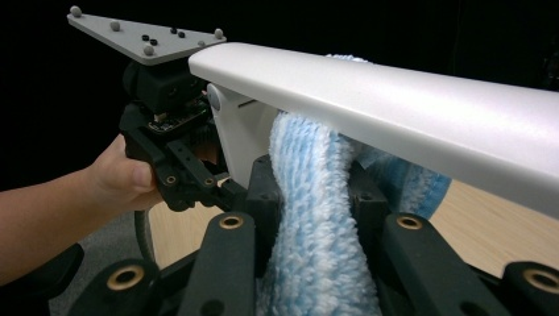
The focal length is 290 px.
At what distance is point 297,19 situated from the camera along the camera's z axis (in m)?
1.250

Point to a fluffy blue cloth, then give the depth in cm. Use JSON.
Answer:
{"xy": [317, 217], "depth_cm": 7.4}

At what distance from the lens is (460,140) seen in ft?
0.207

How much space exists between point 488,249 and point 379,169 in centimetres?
38.3

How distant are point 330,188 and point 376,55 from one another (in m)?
1.677

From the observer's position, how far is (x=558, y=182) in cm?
6.4

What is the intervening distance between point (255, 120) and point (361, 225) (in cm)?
10.1

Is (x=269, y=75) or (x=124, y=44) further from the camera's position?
(x=124, y=44)

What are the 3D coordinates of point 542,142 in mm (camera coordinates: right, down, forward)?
(63, -4, 68)

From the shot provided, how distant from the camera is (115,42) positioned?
161 millimetres

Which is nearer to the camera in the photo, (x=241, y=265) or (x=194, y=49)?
(x=241, y=265)

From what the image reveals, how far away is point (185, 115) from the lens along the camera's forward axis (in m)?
0.206

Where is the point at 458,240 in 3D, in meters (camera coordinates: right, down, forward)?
(0.251, 0.116, 0.399)

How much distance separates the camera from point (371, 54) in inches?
60.87

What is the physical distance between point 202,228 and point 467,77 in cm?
159.0

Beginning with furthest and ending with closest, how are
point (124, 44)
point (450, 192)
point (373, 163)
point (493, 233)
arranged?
point (450, 192) → point (493, 233) → point (124, 44) → point (373, 163)

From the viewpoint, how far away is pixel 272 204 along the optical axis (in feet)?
0.250

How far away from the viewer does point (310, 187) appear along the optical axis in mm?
79
